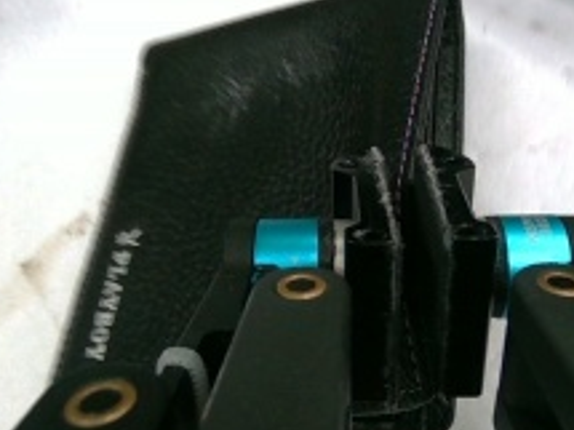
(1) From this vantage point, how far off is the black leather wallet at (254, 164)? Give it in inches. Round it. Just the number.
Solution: 5
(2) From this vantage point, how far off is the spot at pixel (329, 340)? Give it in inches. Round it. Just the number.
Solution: 3
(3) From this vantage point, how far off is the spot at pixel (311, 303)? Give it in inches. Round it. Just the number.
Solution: 3
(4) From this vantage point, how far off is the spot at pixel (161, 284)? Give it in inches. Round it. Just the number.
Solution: 5
